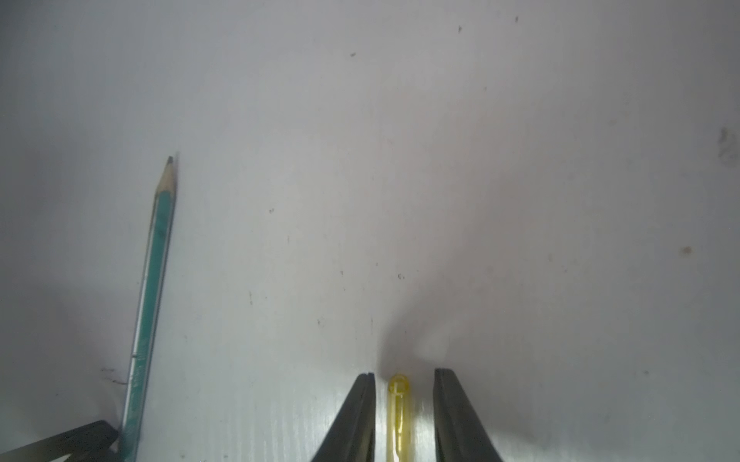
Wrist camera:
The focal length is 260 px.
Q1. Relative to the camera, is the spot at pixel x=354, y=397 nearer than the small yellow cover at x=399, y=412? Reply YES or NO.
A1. YES.

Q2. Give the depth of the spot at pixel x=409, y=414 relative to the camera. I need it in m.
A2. 0.101

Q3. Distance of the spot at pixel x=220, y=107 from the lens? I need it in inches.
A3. 4.9

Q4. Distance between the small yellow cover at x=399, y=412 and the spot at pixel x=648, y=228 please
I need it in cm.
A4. 10.5

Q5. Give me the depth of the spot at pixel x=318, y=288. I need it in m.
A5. 0.112

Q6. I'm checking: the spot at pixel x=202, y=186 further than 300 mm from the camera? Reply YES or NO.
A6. NO.

